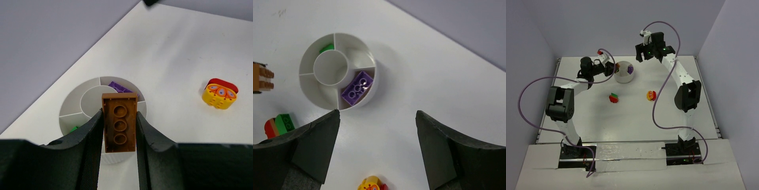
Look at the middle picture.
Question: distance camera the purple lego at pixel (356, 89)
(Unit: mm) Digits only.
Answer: 299

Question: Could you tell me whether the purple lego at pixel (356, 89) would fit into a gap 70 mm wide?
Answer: Yes

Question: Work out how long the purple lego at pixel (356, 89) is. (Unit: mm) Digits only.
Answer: 64

